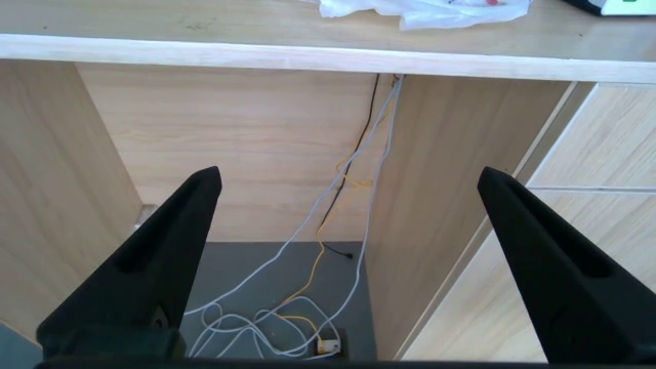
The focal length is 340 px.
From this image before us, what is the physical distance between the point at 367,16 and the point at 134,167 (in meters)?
0.87

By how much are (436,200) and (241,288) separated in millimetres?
745

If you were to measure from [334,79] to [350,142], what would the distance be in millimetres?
185

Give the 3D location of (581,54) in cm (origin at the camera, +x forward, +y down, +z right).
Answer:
(28.0, -11.8, 21.7)

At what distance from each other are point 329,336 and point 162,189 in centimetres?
67.1

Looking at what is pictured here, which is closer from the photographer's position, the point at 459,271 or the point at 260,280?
the point at 459,271

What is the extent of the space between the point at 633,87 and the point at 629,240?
360mm

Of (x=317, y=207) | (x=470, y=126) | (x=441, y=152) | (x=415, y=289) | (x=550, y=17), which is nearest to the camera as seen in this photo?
(x=550, y=17)

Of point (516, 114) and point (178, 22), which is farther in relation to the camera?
point (516, 114)

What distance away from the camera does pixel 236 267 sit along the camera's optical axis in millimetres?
1139

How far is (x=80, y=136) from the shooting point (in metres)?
0.75

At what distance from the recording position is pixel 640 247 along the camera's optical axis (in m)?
0.56

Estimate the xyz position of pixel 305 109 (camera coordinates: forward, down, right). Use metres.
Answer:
(0.813, -0.205, -0.044)

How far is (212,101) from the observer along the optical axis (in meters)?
0.80

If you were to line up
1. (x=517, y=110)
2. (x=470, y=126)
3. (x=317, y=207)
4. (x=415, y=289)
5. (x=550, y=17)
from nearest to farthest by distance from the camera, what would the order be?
(x=550, y=17) → (x=517, y=110) → (x=470, y=126) → (x=415, y=289) → (x=317, y=207)

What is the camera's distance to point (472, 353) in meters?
0.75

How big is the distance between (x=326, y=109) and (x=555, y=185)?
52.6 cm

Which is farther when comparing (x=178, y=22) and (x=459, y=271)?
(x=459, y=271)

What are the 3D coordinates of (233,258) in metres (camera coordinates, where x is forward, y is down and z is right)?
(1.156, 0.219, -0.310)

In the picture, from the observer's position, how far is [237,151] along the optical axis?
2.977ft

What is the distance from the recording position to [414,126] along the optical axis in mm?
688

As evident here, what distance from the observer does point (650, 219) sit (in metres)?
0.49

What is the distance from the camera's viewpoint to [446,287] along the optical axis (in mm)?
557
